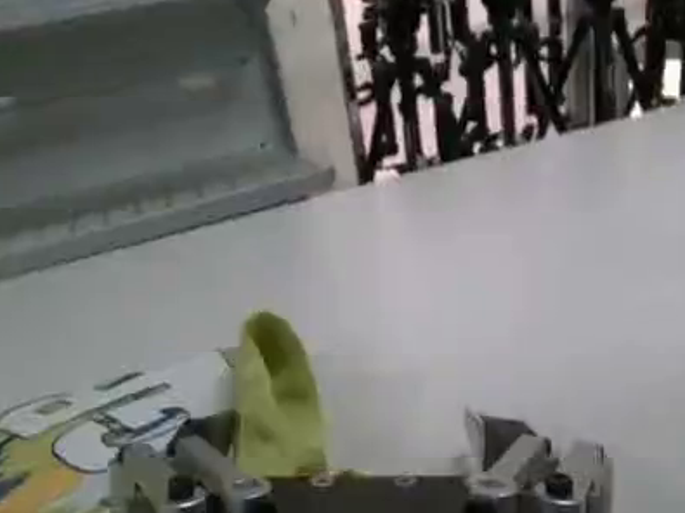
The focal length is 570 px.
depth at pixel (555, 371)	26.7 centimetres
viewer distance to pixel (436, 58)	112.4 centimetres
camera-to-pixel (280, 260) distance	47.1 centimetres
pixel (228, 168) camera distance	121.4 centimetres
